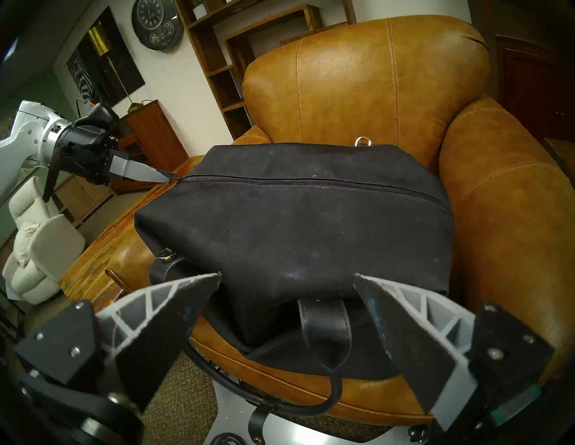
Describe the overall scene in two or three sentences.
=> A large black bag rests on a brown armchair, with two gripper fingers in the foreground and another robot arm reaching in from the left near the bag's zipper. Behind the chair are wooden shelves and a wall with a dark clock and a framed picture. A pale armchair stands in the background on the left.
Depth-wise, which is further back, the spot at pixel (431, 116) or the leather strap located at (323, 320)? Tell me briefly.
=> The spot at pixel (431, 116) is further.
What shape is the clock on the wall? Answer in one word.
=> Round
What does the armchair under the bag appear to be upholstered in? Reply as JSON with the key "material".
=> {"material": "leather"}
